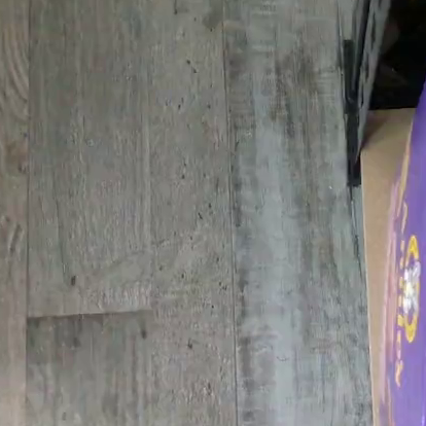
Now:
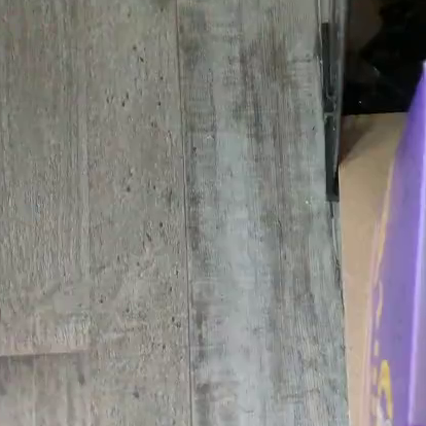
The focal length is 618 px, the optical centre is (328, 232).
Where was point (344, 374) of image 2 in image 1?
[362, 328]
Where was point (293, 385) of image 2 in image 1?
[320, 338]
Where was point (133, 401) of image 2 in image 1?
[187, 351]
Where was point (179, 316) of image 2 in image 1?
[225, 281]
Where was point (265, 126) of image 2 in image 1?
[296, 124]
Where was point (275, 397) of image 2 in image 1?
[304, 348]
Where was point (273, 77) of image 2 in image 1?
[302, 85]
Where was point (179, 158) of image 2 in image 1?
[225, 151]
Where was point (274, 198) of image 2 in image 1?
[303, 183]
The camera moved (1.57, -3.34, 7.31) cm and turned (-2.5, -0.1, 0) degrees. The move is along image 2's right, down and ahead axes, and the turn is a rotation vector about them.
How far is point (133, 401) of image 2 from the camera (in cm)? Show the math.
Match in image 1: (187, 351)
Lens distortion: small
With the camera's turn undone = (187, 351) rotated by (2.5, 0.1, 0) degrees = (189, 323)
Shift in y = 323 − 401 = -78 px
Pixels from centre = 323 − 232 = 91 px
Depth = (focal length × move down − pixels from centre × move ahead) ÷ shift = (618 × (-3.34) − 91 × 7.31) ÷ (-78) = (-2064.12 − 665.21) ÷ (-78) = -2729.33 ÷ (-78) = 35.0 cm
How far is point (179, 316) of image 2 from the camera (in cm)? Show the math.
Match in image 1: (225, 281)
Lens distortion: small
With the camera's turn undone = (225, 281) rotated by (2.5, 0.1, 0) degrees = (226, 254)
Shift in y = 254 − 316 = -62 px
Pixels from centre = 254 − 232 = 22 px
Depth = (focal length × move down − pixels from centre × move ahead) ÷ shift = (618 × (-3.34) − 22 × 7.31) ÷ (-62) = (-2064.12 − 160.82) ÷ (-62) = -2224.94 ÷ (-62) = 35.9 cm
